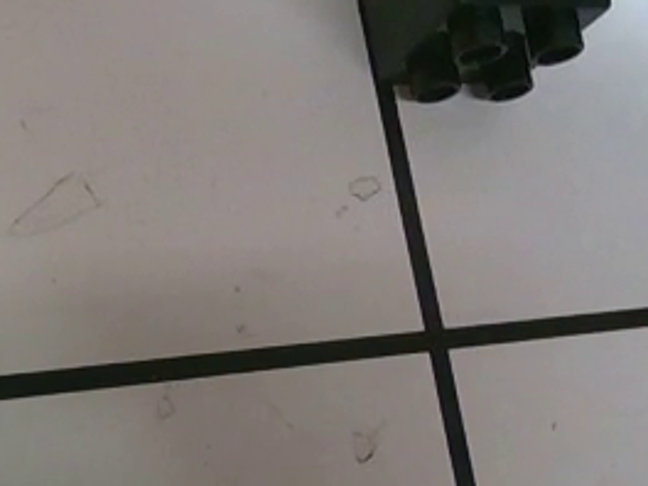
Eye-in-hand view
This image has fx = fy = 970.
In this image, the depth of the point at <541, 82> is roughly 21 centimetres.
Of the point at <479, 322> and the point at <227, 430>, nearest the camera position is the point at <227, 430>.
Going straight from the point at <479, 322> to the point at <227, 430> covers 5 centimetres.
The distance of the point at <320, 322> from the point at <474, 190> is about 4 centimetres.
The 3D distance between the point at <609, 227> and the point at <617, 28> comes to 5 centimetres.
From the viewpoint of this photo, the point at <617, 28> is 22 centimetres away.
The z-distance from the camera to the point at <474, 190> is 19 centimetres.
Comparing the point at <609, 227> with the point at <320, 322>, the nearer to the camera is the point at <320, 322>.
